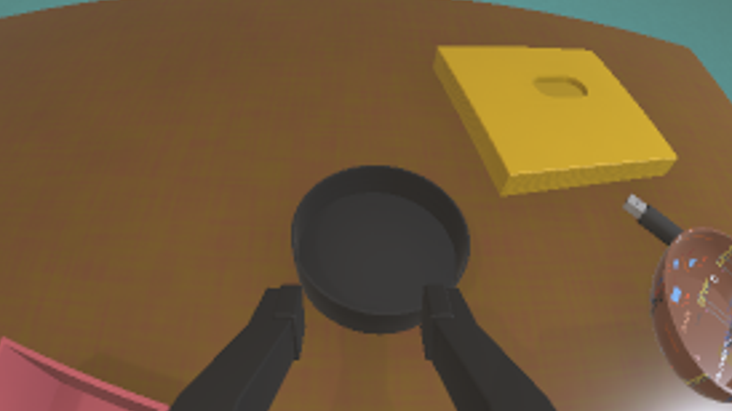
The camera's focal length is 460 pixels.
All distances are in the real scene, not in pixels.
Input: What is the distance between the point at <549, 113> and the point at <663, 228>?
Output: ~9.7 centimeters
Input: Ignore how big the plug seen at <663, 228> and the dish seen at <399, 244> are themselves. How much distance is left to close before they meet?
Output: ~11.1 centimeters
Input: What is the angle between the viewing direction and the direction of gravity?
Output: ~38 degrees
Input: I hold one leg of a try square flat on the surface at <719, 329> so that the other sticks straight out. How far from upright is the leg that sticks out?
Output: ~0 degrees
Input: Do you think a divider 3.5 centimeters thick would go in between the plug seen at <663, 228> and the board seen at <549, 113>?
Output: No
